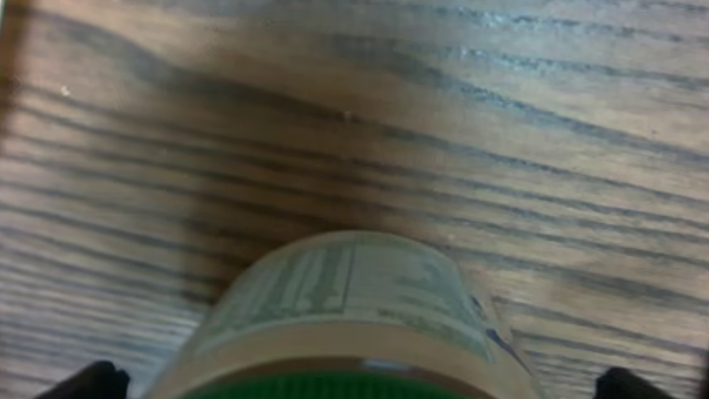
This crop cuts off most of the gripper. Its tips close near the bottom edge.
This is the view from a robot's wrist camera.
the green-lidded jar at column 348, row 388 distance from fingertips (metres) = 0.036
